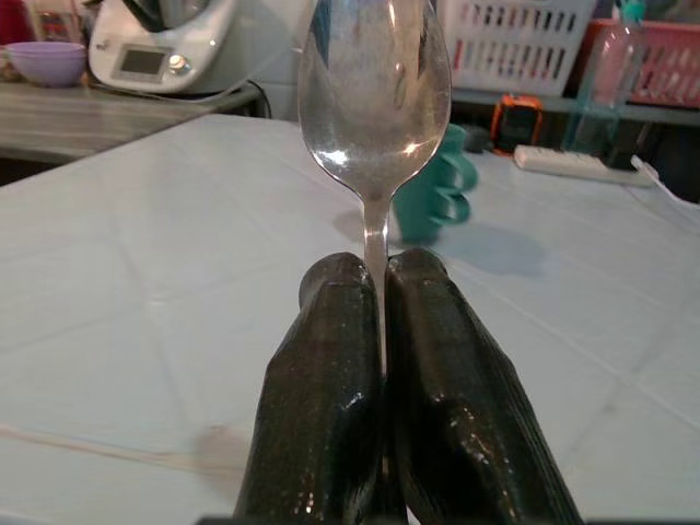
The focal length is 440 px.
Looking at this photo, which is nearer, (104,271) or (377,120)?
(377,120)

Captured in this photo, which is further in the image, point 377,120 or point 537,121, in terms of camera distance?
point 537,121

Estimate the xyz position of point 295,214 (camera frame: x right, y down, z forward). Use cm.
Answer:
(-5.1, -3.7, 40.6)

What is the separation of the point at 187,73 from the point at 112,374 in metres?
0.797

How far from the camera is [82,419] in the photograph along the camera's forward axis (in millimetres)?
185

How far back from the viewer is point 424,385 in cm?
6.0

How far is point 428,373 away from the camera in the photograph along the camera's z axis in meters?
0.061

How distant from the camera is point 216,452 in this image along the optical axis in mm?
177

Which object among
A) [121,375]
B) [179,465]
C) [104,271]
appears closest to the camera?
[179,465]

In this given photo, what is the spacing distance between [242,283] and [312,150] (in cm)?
18.3

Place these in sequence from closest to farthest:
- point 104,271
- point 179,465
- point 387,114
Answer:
point 387,114
point 179,465
point 104,271

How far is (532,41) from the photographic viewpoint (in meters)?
0.698

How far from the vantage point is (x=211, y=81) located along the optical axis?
0.925m

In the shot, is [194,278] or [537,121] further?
[537,121]

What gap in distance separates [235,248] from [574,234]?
31.7cm

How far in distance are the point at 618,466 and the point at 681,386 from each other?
3.32 inches

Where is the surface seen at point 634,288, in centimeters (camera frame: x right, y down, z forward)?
(21.7, 2.6, 33.7)

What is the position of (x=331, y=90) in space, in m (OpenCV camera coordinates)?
(-0.005, -0.046, 0.122)

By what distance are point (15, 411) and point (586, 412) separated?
0.851 ft

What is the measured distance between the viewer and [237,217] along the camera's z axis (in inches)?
15.40

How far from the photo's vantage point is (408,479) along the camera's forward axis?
6.6 cm

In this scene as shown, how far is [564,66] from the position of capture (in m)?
0.709

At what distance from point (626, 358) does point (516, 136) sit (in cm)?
50.5
